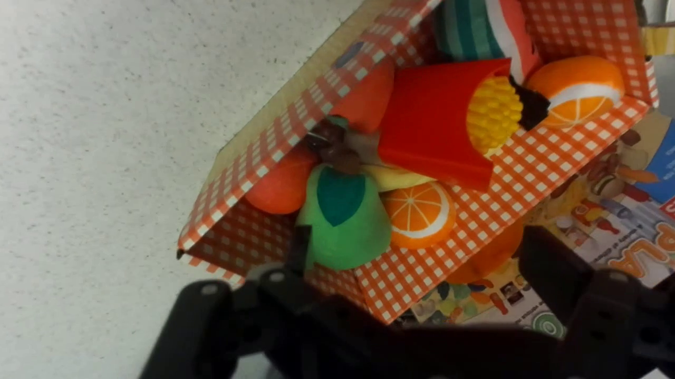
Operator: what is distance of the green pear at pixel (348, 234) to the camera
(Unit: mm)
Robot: 244
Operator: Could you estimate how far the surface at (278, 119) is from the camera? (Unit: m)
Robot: 0.209
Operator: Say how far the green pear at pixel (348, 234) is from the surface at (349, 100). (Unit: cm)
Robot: 8.2
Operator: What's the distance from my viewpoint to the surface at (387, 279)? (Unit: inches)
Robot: 12.3
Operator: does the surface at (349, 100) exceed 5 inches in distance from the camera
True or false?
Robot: true
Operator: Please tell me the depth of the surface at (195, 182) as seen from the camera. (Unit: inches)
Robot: 11.2
